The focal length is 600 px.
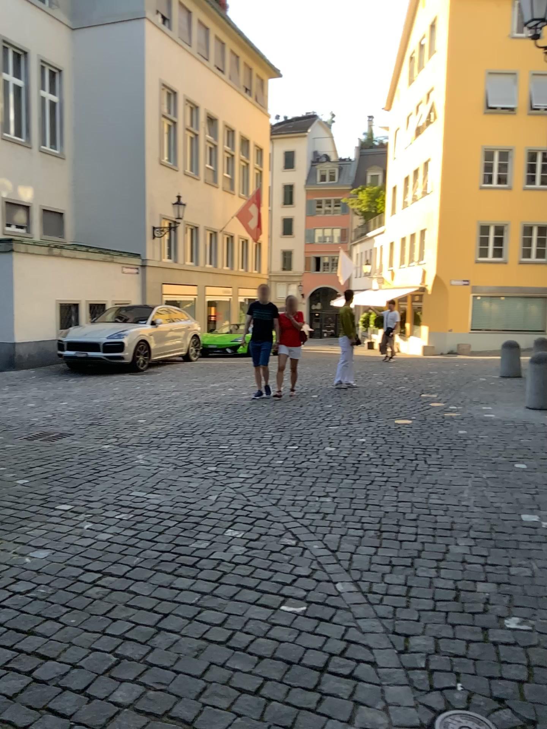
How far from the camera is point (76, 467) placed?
15.8 ft

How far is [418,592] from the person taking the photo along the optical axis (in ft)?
8.98

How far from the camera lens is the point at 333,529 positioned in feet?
11.6

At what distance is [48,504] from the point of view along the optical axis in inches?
153

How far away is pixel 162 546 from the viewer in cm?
321

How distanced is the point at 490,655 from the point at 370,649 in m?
0.44

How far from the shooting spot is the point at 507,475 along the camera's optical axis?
4.45 metres

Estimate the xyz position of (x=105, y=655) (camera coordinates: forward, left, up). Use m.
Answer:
(2.19, 0.60, -1.08)

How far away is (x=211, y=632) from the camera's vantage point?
2.36 metres

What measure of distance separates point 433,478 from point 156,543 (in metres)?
2.17

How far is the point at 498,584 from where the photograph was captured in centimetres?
279

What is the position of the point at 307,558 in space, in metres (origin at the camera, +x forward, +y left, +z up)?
(3.12, -0.18, -1.04)

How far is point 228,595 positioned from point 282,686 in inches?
26.4

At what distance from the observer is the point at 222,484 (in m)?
4.41

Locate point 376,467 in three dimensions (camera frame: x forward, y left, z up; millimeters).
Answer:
(4793, -822, -877)

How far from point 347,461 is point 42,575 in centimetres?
274
